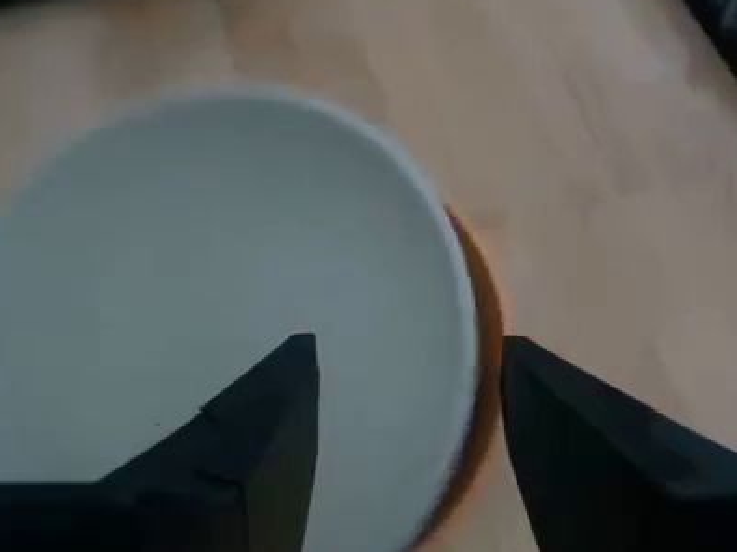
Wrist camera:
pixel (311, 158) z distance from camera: 17.8 centimeters
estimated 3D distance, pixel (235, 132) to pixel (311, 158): 2.6 centimeters
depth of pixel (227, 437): 6.8 centimeters
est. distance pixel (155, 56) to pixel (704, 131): 34.4 centimeters
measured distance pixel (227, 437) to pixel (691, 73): 40.9 centimeters
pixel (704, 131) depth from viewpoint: 36.5 centimeters
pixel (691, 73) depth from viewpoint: 38.2 centimeters
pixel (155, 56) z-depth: 38.4 centimeters
